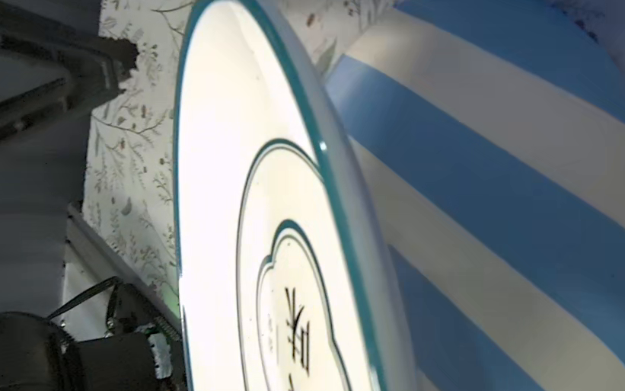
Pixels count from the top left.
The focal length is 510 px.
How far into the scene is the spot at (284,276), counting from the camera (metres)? 0.170
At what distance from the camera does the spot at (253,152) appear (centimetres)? 17.3
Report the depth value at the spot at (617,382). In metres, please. 0.146
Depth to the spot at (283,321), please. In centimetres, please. 17.5
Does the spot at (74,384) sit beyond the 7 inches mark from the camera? Yes.
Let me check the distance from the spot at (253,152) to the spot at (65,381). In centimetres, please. 30.6
